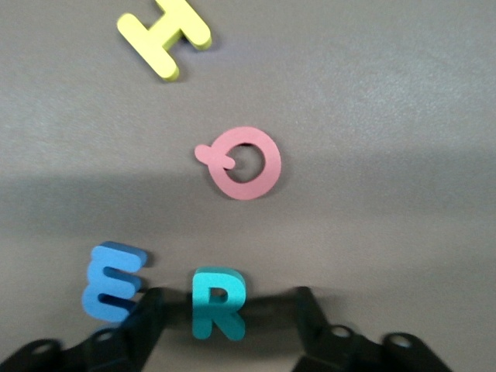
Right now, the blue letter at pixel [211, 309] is 2.3 centimeters from the gripper tips.
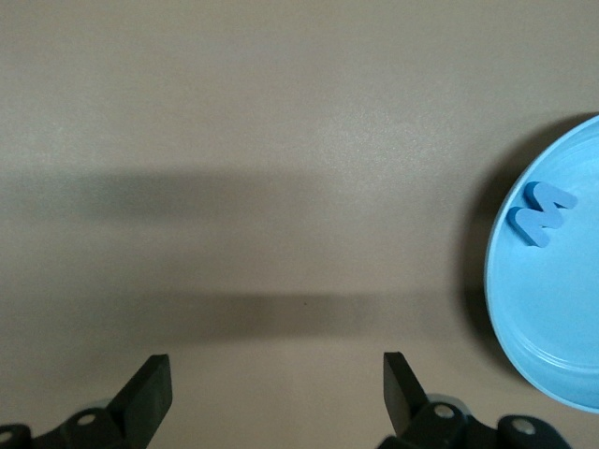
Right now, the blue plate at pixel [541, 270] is 19.0 centimeters from the gripper tips.
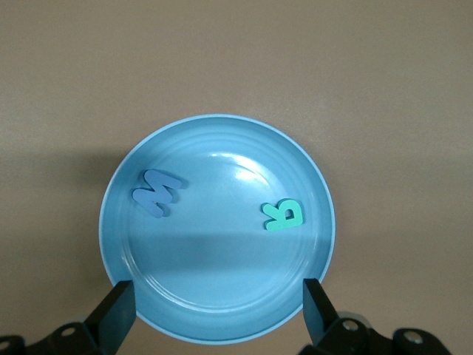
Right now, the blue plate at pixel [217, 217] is 9.8 centimeters from the gripper tips.
